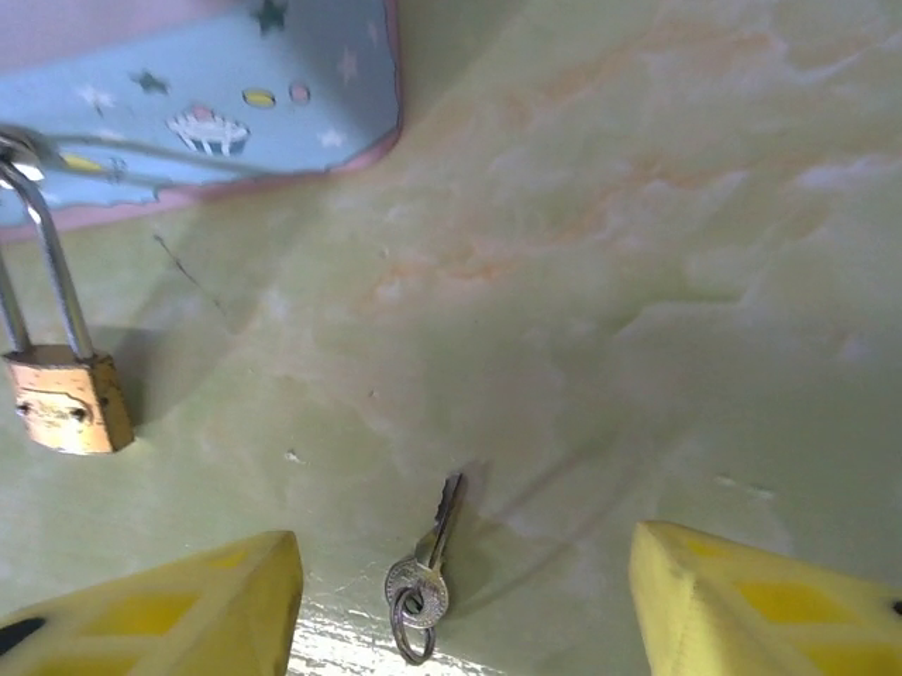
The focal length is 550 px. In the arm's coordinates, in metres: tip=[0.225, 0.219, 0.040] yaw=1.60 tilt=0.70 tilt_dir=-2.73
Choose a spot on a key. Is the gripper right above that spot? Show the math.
Key: pixel (417, 573)
Going straight down, the gripper lands at: (503, 530)
Gap right in the picture: about -0.019 m
Gap up in the picture: about -0.009 m
Picture right, in the arm's axes = (cos(yaw), sin(yaw)) = (cos(1.60), sin(1.60)) = (-0.029, 1.000)
Picture up, in the arm's axes = (-sin(yaw), cos(yaw)) = (-1.000, -0.029)
Move = gap right * picture right + gap up * picture up = -0.019 * (-0.029, 1.000) + (-0.009) * (-1.000, -0.029) = (0.010, -0.019) m
New position = tip + move = (0.225, 0.219) + (0.010, -0.019) = (0.235, 0.200) m
Length of the move = sqrt(0.010^2 + (-0.019)^2) = 0.021 m
Lined up (within 0.02 m)? 0.021 >= 0.02, so no
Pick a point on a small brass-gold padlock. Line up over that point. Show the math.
Small brass-gold padlock: pixel (71, 402)
Going straight down, the gripper lands at: (503, 530)
Gap right in the picture: about -0.105 m
Gap up in the picture: about 0.031 m
Picture right, in the arm's axes = (cos(yaw), sin(yaw)) = (cos(1.60), sin(1.60)) = (-0.029, 1.000)
Picture up, in the arm's axes = (-sin(yaw), cos(yaw)) = (-1.000, -0.029)
Move = gap right * picture right + gap up * picture up = -0.105 * (-0.029, 1.000) + 0.031 * (-1.000, -0.029) = (-0.028, -0.106) m
New position = tip + move = (0.225, 0.219) + (-0.028, -0.106) = (0.197, 0.113) m
Length of the move = sqrt((-0.028)^2 + (-0.106)^2) = 0.110 m
Lined up to begin with (within 0.02 m)? 0.110 >= 0.02, so no
